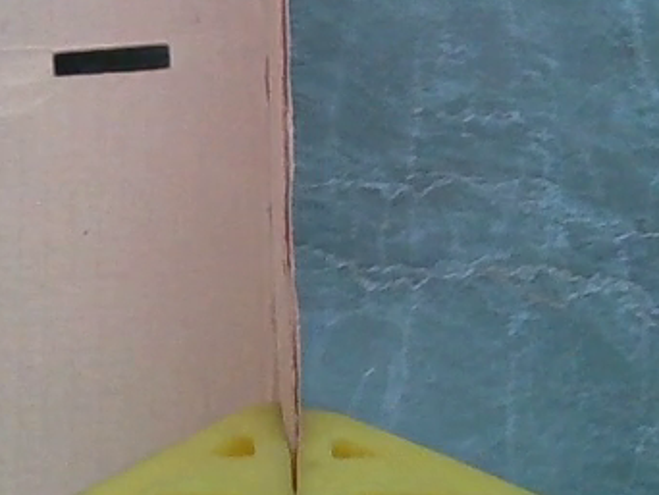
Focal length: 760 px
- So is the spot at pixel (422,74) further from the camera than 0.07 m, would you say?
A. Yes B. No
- A.
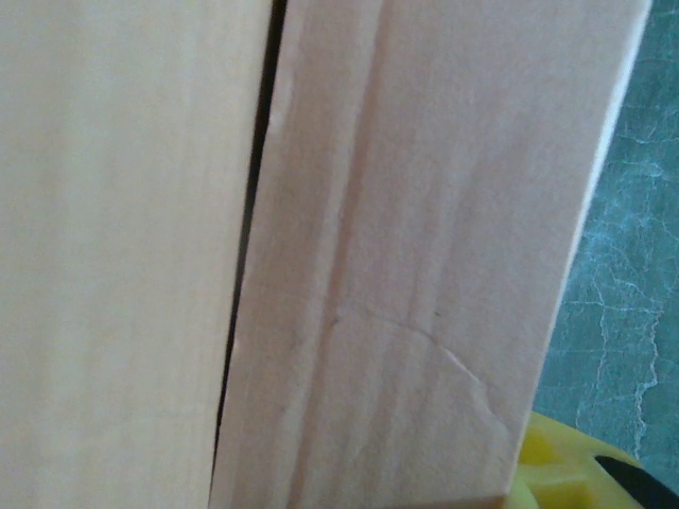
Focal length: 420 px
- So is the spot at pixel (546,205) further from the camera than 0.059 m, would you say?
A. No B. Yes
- A.
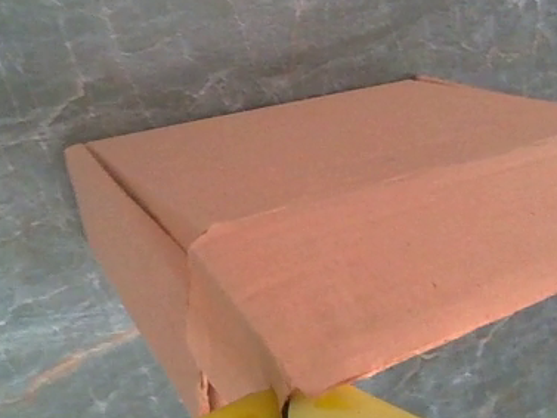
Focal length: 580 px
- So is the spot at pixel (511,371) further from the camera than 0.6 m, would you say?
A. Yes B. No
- B.
